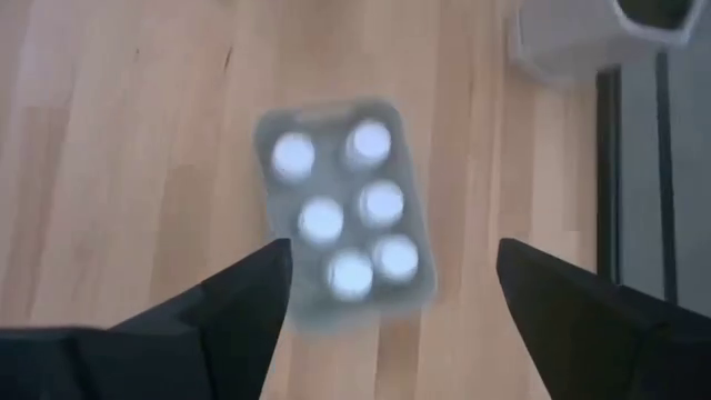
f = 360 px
<question>What's the distance from my viewpoint to the point at x=272, y=287 (centimetres)? Reply in plain English.</question>
<answer>The distance between the lens and the point at x=272, y=287 is 9.8 cm.</answer>
<question>Find the distance between the point at x=172, y=217 and the point at x=184, y=185. [centimetres] Reply in plain English.</question>
<answer>The point at x=184, y=185 lies at a distance from the point at x=172, y=217 of about 3.4 cm.</answer>
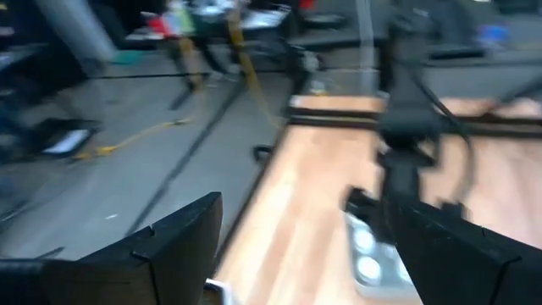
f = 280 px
<question>What's the distance from my viewpoint to the point at x=490, y=210 (centimetres)? Reply in plain English.</question>
<answer>The distance between the lens and the point at x=490, y=210 is 60.5 cm.</answer>
<question>Find the distance between the point at x=51, y=158 and the point at x=208, y=259. [centimetres] Reply in plain English.</question>
<answer>The point at x=208, y=259 lies at a distance from the point at x=51, y=158 of about 356.3 cm.</answer>
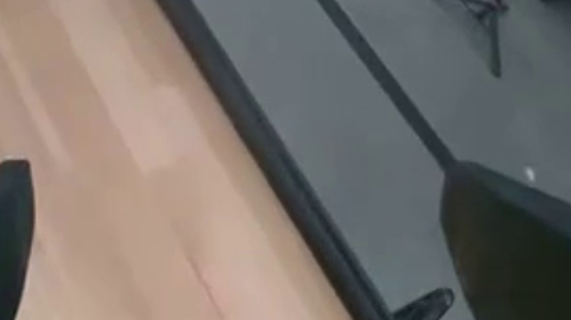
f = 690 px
<question>What's the distance from my viewpoint to the point at x=437, y=110 (centimetres)? Reply in plain English.</question>
<answer>The distance between the lens and the point at x=437, y=110 is 212.5 cm.</answer>
<question>Find the distance between the point at x=468, y=93 and the point at x=148, y=49. [centimetres] Reply in plain English.</question>
<answer>The point at x=148, y=49 lies at a distance from the point at x=468, y=93 of about 180.4 cm.</answer>
